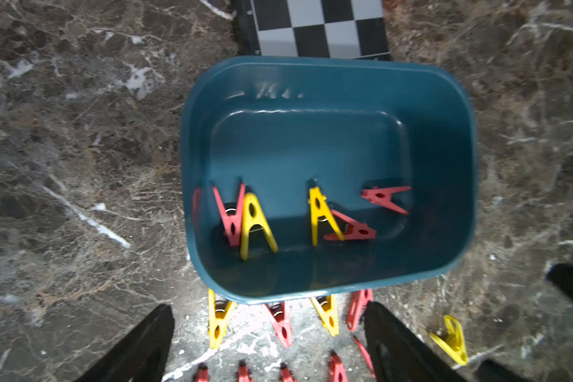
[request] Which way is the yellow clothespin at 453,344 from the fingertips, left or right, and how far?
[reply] right by 22.3 cm
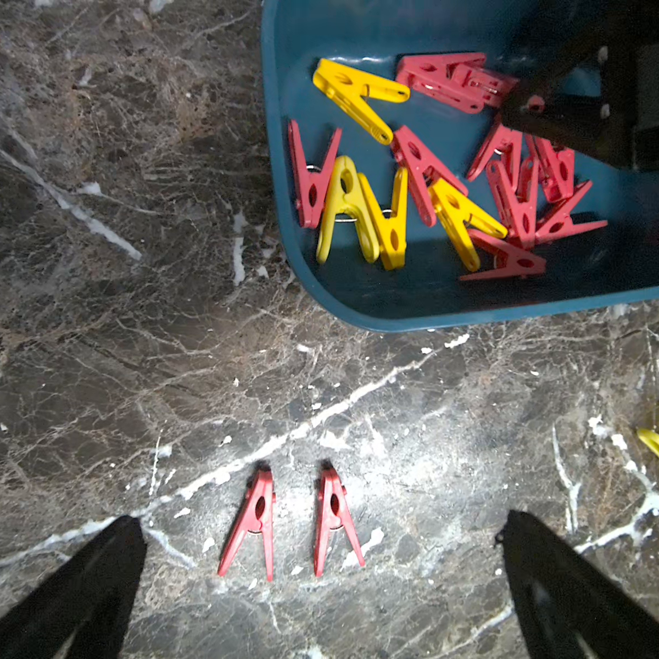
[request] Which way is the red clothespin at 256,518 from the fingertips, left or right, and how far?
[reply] left by 3.4 cm
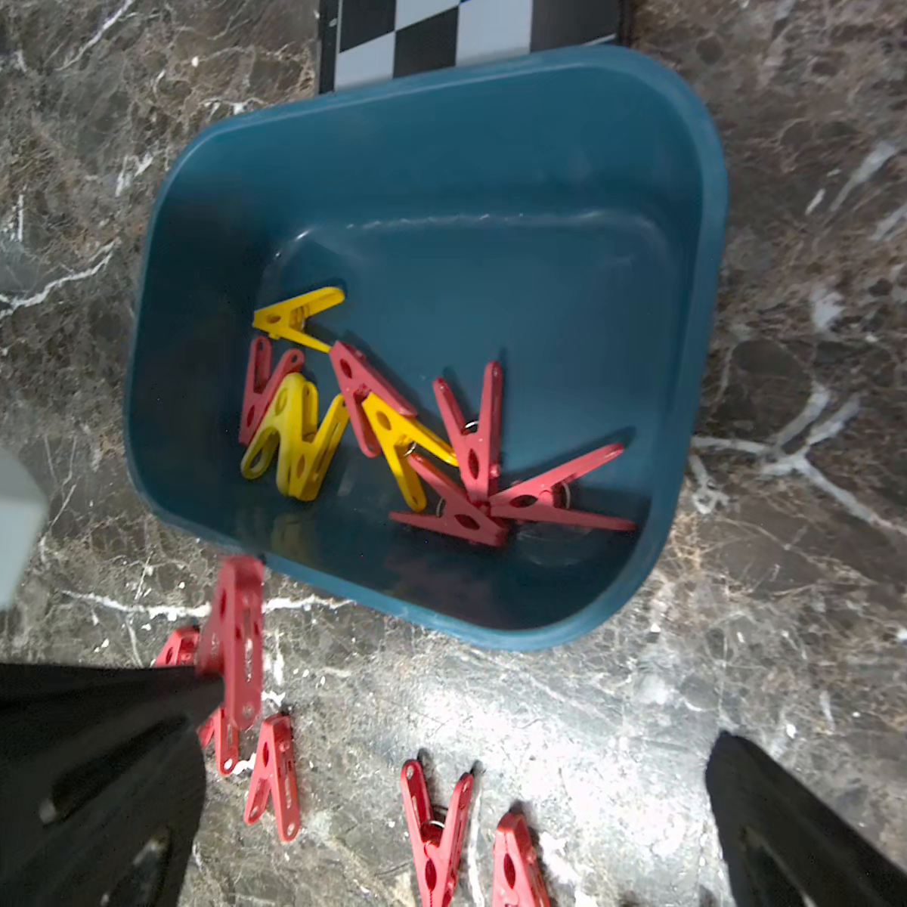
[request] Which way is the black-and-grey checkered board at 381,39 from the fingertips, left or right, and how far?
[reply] left by 3.4 cm
